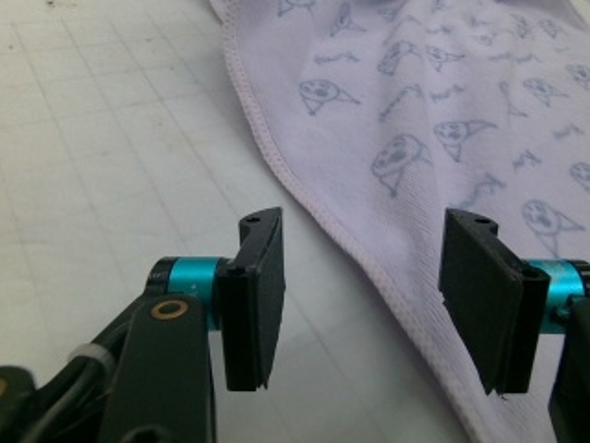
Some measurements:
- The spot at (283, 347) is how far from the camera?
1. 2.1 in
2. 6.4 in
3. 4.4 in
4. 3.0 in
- 3. 4.4 in
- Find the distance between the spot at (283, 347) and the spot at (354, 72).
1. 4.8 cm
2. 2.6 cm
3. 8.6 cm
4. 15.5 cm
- 4. 15.5 cm
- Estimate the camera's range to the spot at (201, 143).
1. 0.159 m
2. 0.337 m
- 1. 0.159 m
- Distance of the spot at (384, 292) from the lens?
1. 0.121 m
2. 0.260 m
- 1. 0.121 m
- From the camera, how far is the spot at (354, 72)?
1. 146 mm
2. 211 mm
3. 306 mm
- 2. 211 mm
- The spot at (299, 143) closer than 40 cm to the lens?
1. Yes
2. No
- 1. Yes
